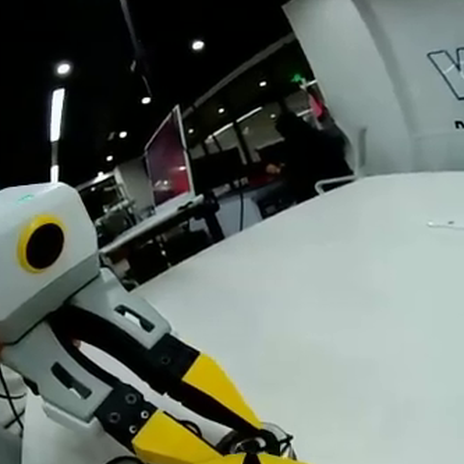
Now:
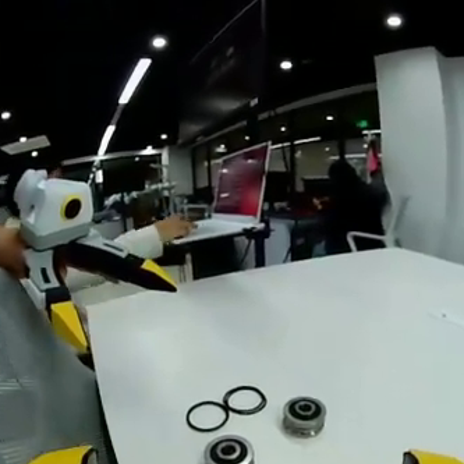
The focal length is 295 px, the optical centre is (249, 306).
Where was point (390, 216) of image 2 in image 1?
[353, 154]
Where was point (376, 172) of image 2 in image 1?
[324, 116]
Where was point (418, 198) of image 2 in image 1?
[375, 127]
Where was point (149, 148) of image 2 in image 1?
[101, 174]
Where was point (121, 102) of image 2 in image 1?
[54, 139]
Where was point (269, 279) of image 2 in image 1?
[223, 252]
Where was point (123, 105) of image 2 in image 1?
[56, 142]
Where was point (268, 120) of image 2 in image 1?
[203, 106]
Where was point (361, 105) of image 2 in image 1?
[288, 59]
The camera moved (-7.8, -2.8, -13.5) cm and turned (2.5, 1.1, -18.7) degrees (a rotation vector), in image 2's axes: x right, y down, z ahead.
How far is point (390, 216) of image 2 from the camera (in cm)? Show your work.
In image 1: (353, 154)
Lens distortion: too large to triangulate
Estimated depth ≈ 200.8 cm
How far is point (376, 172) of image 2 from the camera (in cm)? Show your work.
In image 1: (324, 116)
Lens distortion: too large to triangulate
Estimated depth ≈ 216.1 cm
